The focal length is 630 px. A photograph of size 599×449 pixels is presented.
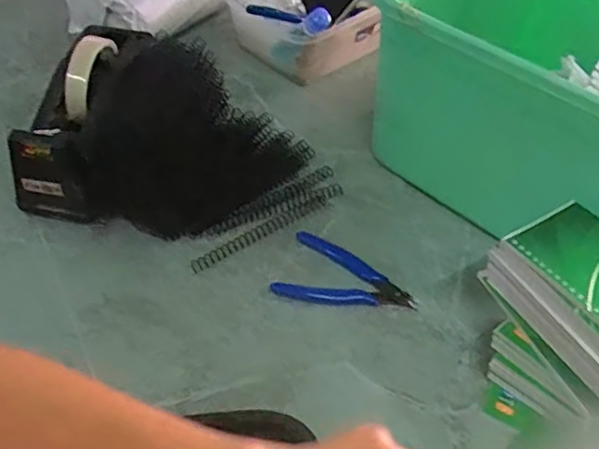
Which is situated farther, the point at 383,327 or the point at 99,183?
the point at 99,183

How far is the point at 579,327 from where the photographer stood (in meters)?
0.429

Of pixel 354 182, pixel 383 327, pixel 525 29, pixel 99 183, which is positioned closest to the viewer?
pixel 383 327

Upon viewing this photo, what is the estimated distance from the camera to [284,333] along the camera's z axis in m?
0.532

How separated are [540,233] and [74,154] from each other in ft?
1.351

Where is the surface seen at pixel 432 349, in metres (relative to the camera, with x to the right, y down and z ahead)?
(0.110, 0.104, 0.529)

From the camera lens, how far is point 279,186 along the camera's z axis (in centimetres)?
65.9

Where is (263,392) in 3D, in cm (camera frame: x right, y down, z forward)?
(-2.8, 13.2, 49.2)

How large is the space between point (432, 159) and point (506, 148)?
0.248ft

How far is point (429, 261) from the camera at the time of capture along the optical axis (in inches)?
23.48

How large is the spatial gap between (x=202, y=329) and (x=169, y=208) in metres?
0.160

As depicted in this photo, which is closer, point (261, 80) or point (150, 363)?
point (150, 363)

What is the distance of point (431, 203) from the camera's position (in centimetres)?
66.5

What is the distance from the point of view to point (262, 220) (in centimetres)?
61.7

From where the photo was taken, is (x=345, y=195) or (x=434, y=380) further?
(x=345, y=195)

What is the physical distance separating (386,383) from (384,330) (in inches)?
2.01

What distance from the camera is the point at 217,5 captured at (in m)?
0.901

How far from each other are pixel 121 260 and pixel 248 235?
122 millimetres

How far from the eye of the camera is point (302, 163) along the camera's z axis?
69.3cm

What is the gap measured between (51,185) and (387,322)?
34.3 centimetres

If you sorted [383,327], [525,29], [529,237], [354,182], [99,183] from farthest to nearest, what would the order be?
[525,29], [354,182], [99,183], [383,327], [529,237]

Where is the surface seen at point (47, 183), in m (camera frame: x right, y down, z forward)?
(-0.242, -0.040, 0.596)

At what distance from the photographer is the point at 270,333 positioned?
533 millimetres
